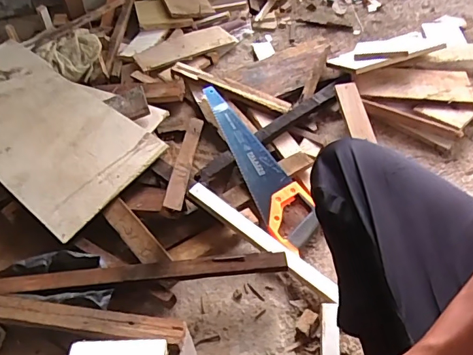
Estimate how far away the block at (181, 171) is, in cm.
91.1
